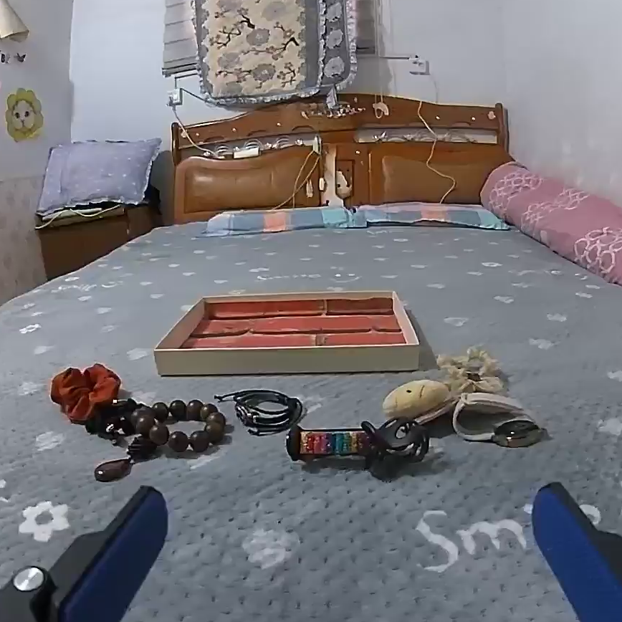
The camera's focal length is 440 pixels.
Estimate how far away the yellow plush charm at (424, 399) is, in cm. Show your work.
True size ≈ 6.3 cm
Edge pixels: (385, 399), (452, 399)
Size in the image = 452 - 385 = 67 px
Distance = focal length * true size / size in the image = 440 * 6.3 / 67 = 41.4 cm
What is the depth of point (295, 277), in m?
0.992
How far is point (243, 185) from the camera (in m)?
2.061
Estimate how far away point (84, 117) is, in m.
2.021
